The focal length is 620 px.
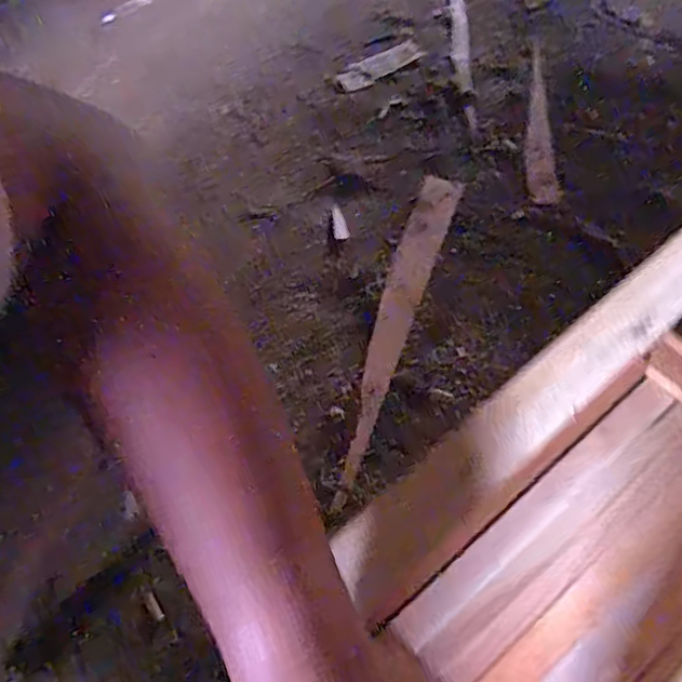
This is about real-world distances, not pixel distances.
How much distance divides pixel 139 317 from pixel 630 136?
0.710m

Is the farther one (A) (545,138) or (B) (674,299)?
(A) (545,138)

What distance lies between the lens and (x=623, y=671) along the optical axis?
1.959 ft

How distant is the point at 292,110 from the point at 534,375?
2.245 ft

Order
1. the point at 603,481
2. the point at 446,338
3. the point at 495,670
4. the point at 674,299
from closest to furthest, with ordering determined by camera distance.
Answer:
the point at 674,299
the point at 495,670
the point at 603,481
the point at 446,338

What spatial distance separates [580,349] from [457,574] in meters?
0.363

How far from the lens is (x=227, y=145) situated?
0.863 m

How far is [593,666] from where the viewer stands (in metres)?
0.600

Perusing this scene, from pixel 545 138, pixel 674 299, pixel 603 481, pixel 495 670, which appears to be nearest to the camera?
pixel 674 299

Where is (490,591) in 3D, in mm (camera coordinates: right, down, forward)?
(152, 254, 641)

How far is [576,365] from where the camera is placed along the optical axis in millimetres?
376

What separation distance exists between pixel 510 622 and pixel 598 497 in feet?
0.523

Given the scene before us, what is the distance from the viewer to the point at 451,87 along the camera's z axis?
36.53 inches

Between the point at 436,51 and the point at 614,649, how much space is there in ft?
2.734

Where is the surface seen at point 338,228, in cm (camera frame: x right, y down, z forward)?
(-0.2, -15.4, 83.7)

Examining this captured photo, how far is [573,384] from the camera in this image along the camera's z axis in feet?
1.225

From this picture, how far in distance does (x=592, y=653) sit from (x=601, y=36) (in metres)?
0.852

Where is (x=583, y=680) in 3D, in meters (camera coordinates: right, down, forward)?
(0.229, 0.319, 0.595)

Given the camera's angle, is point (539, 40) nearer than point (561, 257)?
No

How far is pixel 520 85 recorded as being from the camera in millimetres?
912

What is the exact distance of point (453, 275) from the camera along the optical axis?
817 millimetres

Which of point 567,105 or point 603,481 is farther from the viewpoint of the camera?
point 567,105

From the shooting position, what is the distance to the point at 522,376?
375 millimetres
